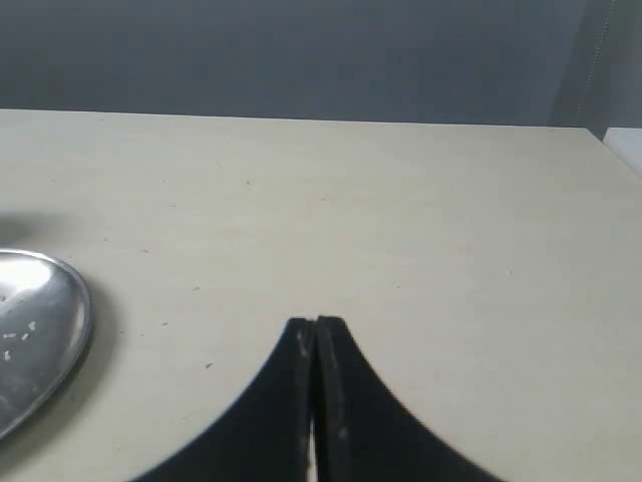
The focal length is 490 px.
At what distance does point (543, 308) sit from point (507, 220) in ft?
0.39

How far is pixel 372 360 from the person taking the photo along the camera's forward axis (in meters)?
0.33

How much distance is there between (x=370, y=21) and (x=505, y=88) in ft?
0.88

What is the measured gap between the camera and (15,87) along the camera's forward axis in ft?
2.74

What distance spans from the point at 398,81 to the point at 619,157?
1.249 ft

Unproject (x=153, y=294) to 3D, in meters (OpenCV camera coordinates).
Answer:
(-0.125, 0.056, 0.374)

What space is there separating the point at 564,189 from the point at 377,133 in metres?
0.22

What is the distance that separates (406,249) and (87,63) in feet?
2.17

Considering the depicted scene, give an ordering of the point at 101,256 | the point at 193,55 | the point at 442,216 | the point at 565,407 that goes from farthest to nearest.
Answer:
the point at 193,55 → the point at 442,216 → the point at 101,256 → the point at 565,407

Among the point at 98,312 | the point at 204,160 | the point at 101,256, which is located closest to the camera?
the point at 98,312

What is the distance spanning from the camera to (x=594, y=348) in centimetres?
34.4

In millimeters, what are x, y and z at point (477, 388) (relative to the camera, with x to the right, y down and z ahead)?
(100, 106, 315)

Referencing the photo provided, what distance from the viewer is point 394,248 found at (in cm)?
43.0

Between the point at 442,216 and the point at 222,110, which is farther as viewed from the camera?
the point at 222,110

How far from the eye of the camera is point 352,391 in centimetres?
8.3

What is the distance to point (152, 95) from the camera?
851mm

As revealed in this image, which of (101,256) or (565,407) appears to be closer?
(565,407)

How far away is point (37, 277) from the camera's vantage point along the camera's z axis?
369 millimetres

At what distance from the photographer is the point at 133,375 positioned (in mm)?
314

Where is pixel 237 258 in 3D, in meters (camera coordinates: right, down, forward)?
(-0.069, 0.032, 0.413)

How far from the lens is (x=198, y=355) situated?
327mm

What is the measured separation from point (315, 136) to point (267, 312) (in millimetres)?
305

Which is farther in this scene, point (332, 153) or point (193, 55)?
point (193, 55)
